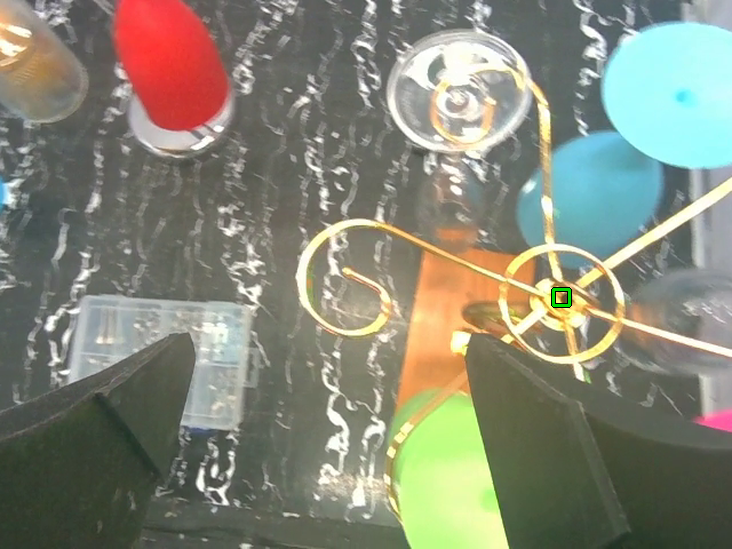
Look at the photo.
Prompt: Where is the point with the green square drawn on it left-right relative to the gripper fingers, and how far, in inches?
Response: Right 4.3 inches.

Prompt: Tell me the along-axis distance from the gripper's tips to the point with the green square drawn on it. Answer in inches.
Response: 2.4 inches.

